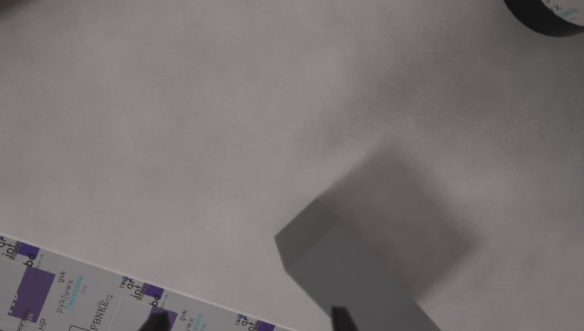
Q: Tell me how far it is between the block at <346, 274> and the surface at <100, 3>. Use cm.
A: 12.9
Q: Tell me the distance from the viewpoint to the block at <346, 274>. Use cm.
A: 10.9
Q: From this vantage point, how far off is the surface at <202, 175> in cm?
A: 13.6
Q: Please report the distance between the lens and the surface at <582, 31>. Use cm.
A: 14.6
